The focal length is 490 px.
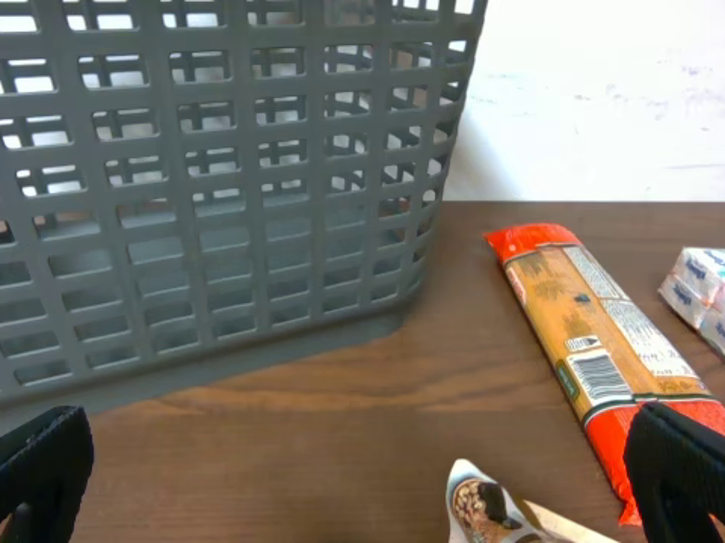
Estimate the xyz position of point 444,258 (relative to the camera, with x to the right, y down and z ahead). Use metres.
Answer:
(0.084, -0.013, 0.498)

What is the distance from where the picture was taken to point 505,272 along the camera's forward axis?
451 millimetres

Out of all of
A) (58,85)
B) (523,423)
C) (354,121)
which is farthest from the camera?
(523,423)

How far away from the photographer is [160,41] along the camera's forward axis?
0.20m

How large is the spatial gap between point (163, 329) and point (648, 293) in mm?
414

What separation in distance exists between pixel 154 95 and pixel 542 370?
1.006ft

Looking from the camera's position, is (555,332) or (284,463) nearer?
(284,463)

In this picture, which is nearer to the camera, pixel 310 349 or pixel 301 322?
pixel 301 322

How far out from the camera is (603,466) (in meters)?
0.28

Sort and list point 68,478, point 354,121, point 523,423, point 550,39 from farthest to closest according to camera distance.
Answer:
point 550,39 > point 523,423 > point 354,121 > point 68,478

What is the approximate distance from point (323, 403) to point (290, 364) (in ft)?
0.15

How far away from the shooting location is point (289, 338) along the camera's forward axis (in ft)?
1.13

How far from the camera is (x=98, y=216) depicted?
242 mm

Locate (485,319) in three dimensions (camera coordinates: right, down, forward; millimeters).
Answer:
(104, 40, 412)

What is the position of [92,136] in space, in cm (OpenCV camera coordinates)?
(-12.0, -6.0, 21.7)

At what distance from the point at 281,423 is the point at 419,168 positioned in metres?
0.18

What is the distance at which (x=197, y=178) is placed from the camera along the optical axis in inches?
9.68

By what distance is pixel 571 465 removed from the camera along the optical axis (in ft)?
0.95

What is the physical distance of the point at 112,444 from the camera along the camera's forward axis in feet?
0.97

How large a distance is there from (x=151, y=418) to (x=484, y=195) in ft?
1.54

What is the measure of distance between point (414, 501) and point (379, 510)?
0.02m

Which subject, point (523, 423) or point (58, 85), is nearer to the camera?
point (58, 85)

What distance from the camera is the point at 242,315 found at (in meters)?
0.31
